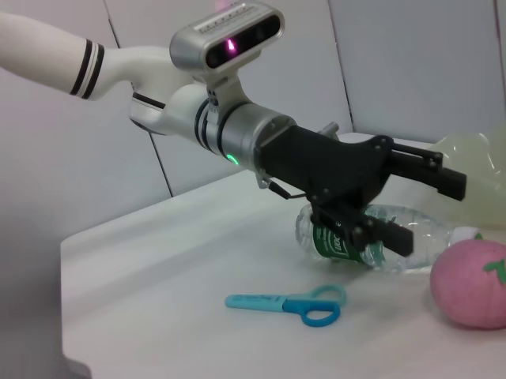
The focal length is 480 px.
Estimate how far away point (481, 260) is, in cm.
33.4
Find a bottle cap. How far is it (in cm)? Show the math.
Location: (462, 233)
Edge pixels: (451, 236), (479, 231)
Size in pixels = √((479 − 451)² + (236 − 231)²) = 28 px
True size ≈ 2.3 cm
Distance = focal length × true size / size in pixels = 480 × 2.3 / 28 = 39.4 cm
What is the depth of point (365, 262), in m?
0.459
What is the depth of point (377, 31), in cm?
83.0
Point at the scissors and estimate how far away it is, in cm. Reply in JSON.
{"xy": [297, 303], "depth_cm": 43.6}
